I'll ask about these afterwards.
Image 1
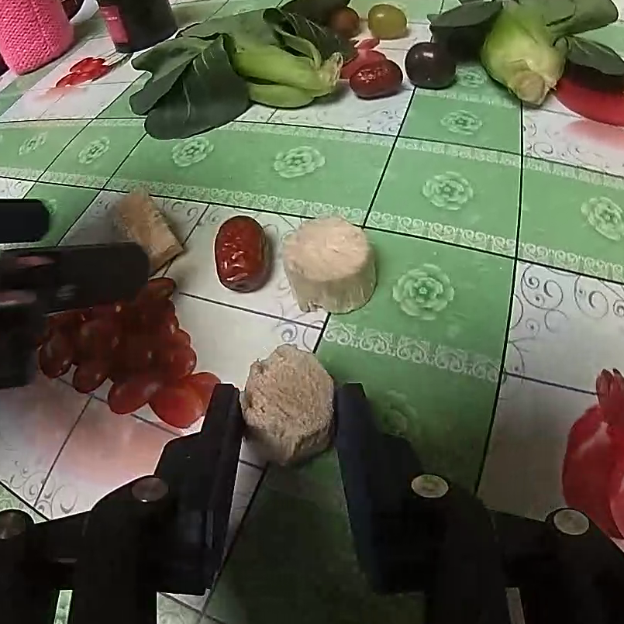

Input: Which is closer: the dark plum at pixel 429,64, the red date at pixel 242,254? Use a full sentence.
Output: Between the dark plum at pixel 429,64 and the red date at pixel 242,254, the one more in the foreground is the red date.
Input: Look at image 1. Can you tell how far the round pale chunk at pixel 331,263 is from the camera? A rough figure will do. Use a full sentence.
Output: From where the picture was taken, the round pale chunk at pixel 331,263 is about 15 centimetres away.
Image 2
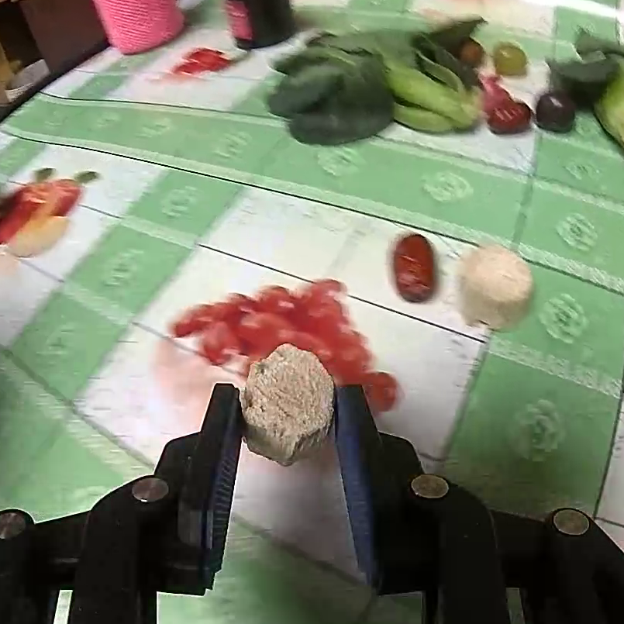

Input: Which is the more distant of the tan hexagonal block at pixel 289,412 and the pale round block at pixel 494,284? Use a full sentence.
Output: From the camera's viewpoint, the farther of the tan hexagonal block at pixel 289,412 and the pale round block at pixel 494,284 is the pale round block.
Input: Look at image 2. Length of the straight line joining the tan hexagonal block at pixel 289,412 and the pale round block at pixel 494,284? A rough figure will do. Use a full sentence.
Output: The tan hexagonal block at pixel 289,412 and the pale round block at pixel 494,284 sit about 9 centimetres from each other.
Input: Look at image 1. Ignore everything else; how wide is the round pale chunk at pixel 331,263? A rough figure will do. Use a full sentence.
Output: Width-wise, the round pale chunk at pixel 331,263 comes in at 3 centimetres.
